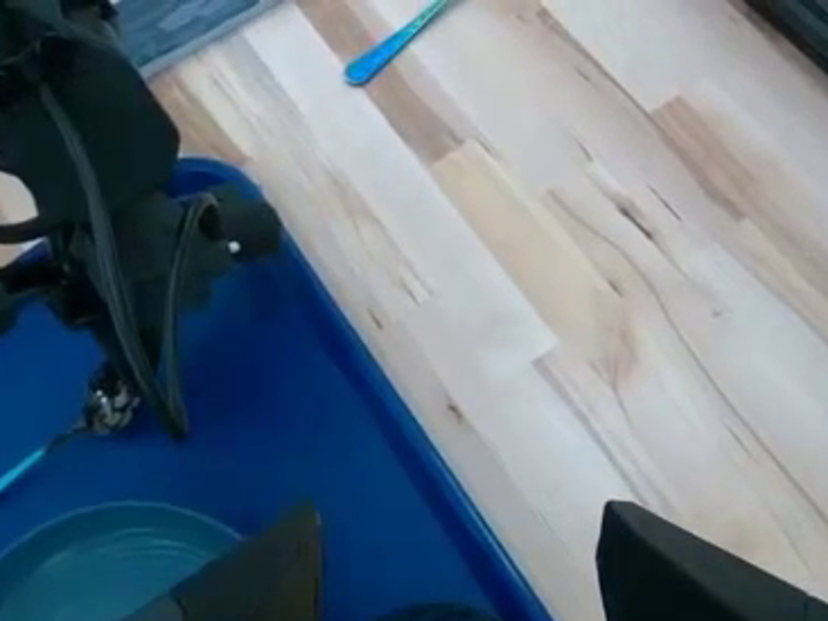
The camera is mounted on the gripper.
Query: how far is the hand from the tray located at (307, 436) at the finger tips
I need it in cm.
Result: 34.0 cm
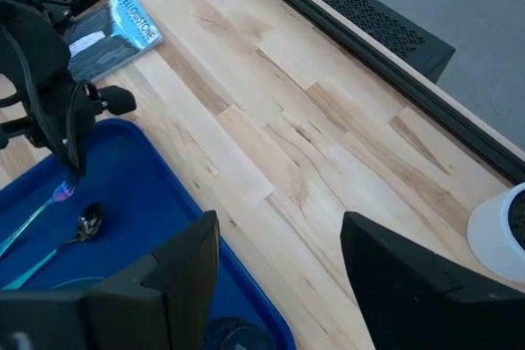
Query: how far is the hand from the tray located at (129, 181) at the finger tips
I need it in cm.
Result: 41.8 cm
